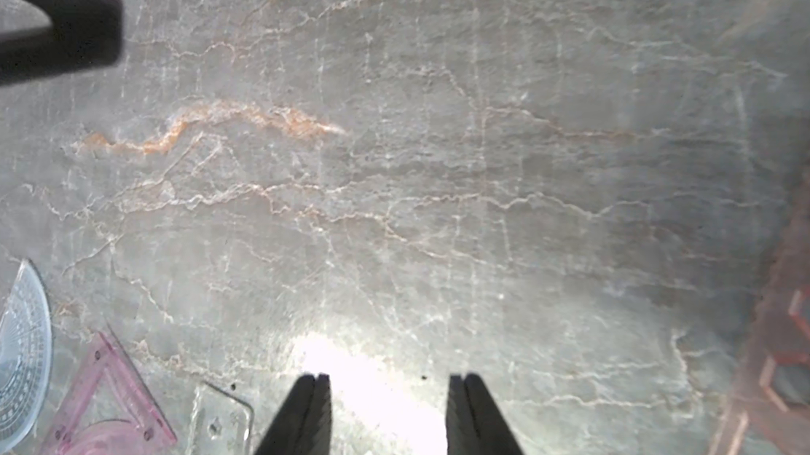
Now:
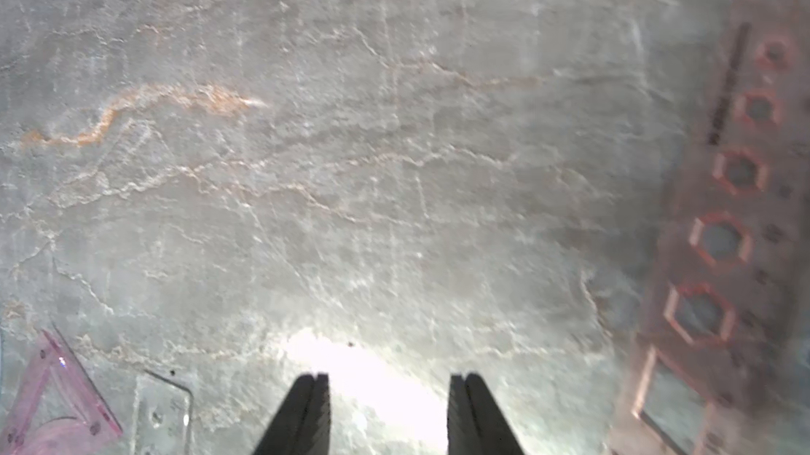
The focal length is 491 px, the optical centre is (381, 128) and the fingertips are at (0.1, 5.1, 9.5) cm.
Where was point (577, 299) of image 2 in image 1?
[666, 357]
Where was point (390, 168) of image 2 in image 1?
[474, 208]
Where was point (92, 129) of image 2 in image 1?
[160, 138]
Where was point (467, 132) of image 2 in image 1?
[557, 181]
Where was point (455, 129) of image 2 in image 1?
[545, 176]
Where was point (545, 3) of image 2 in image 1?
[645, 62]
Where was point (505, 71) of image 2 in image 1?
[600, 125]
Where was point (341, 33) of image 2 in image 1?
[429, 71]
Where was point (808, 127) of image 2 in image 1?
out of view
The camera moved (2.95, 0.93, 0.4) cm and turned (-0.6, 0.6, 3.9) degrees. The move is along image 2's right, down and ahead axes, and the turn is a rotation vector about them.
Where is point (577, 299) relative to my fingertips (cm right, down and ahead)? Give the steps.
In image 1: (666, 357)
Lens distortion: small
With the camera's turn undone = (666, 357) rotated by (0.6, -0.6, -3.9) degrees = (672, 330)
Parallax in x = 672 − 577 = 95 px
Pixels from centre = 672 − 381 = 291 px
Depth = (focal length × move right − pixels from centre × move ahead) / parallax = (491 × 2.95 − 291 × 0.4) / 95 = (1448.45 − 116.4) / 95 = 1332.05 / 95 = 14.0 cm
Right of the camera ≈ 5.6 cm
Down from the camera ≈ 4.6 cm
Offset = (right, down, depth) − fingertips = (5.6, 4.6, 14.0) − (0.1, 5.1, 9.5) = (5.5, -0.5, 4.5) cm
Between the fingers? no
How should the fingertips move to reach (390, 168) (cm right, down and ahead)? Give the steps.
In image 1: (474, 208)
Lens distortion: small
With the camera's turn undone = (474, 208) rotated by (0.6, -0.6, -3.9) degrees = (474, 196)
Parallax in x = 474 − 390 = 84 px
Pixels from centre = 474 − 381 = 93 px
Depth = (focal length × move right − pixels from centre × move ahead) / parallax = (491 × 2.95 − 93 × 0.4) / 84 = (1448.45 − 37.2) / 84 = 1411.25 / 84 = 16.8 cm
Right of the camera = (x − centre x) × depth / focal length = (390 − 381) × 16.8 / 491 = 0.3 cm
Down from the camera = (y − centre y) × depth / focal length = (168 − 128) × 16.8 / 491 = 1.4 cm
Offset = (right, down, depth) − fingertips = (0.3, 1.4, 16.8) − (0.1, 5.1, 9.5) = (0.2, -3.7, 7.3) cm
Between the fingers? no
